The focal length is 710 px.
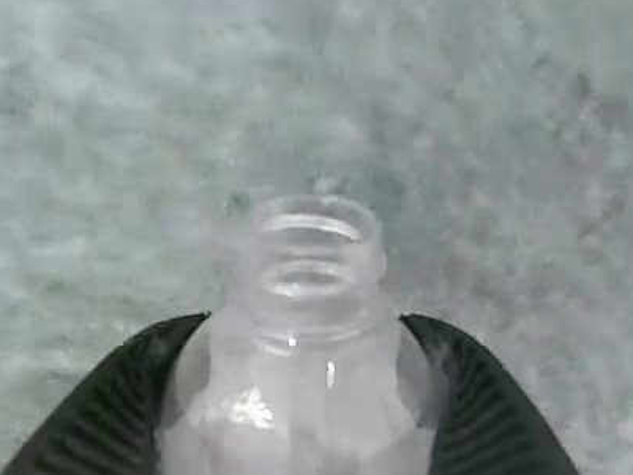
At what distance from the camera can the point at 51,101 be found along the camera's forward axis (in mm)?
153

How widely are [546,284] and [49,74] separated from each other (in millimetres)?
127

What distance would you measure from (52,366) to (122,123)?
58 millimetres

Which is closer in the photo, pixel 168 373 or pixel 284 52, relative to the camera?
pixel 168 373

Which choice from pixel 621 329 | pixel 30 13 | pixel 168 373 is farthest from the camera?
pixel 621 329

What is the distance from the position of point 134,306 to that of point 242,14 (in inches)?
2.77

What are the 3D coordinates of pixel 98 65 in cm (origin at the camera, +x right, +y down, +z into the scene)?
(-4.6, -3.7, 15.3)

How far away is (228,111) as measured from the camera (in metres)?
0.159

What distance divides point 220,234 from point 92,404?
2.63 inches

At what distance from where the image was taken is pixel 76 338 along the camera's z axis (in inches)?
6.52

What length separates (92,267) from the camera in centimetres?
16.3

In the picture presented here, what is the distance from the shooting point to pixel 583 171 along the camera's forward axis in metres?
0.173

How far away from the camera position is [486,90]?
0.165 m

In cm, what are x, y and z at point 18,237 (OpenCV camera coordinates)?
(-6.5, 0.0, 15.9)

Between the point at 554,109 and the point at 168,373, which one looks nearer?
the point at 168,373

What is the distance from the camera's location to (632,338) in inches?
7.38

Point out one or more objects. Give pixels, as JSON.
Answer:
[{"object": "open bottle", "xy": [295, 474]}]

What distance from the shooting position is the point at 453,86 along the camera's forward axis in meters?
0.163
